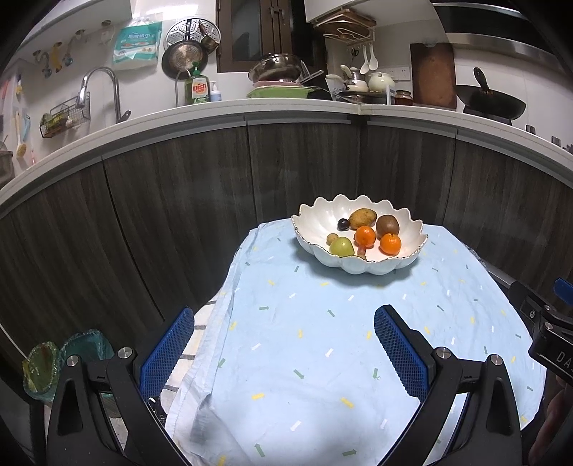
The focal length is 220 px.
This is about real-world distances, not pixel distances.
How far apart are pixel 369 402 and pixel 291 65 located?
116.6cm

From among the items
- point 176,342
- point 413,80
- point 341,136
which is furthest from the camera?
point 413,80

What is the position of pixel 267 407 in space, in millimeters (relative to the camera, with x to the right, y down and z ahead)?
(-18, 180, 192)

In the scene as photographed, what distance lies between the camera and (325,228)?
523 millimetres

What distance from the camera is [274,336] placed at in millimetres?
283

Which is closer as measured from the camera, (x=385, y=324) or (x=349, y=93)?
(x=385, y=324)

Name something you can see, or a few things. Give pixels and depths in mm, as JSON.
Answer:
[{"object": "green apple", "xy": [341, 247], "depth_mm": 394}, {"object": "kiwi", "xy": [387, 224], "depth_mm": 448}, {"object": "white bowl", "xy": [315, 222], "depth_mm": 517}, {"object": "blue cloth", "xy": [322, 358], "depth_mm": 248}]

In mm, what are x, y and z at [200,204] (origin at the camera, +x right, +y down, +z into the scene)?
(-227, -108, 561)

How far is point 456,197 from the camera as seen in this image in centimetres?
47.9

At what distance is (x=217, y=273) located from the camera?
682 mm

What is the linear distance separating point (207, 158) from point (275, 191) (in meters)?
0.237

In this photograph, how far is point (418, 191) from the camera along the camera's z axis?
59.8 centimetres

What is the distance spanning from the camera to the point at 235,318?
31.0 cm

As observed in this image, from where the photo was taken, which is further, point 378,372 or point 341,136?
point 341,136

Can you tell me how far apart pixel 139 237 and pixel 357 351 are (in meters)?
0.571

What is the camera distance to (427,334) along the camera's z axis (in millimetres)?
254

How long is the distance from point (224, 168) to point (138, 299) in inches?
18.96

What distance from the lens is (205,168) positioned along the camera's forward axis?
52.5cm
